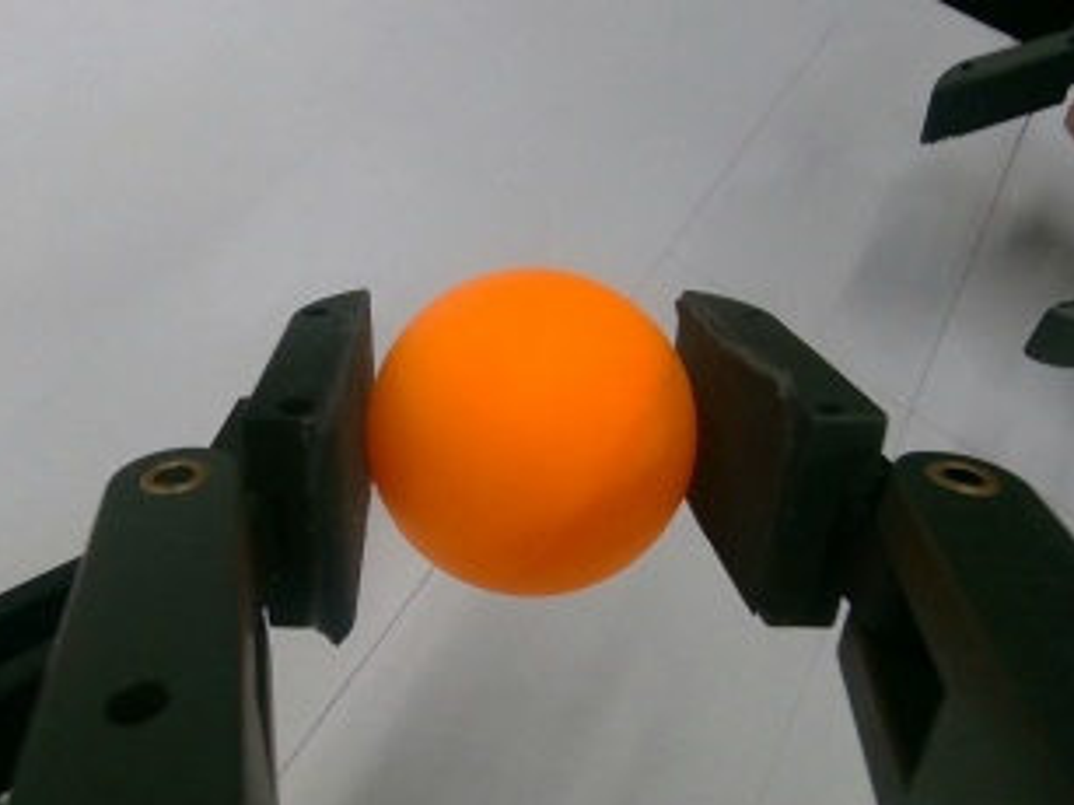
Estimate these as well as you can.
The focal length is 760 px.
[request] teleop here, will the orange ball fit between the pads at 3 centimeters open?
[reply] no
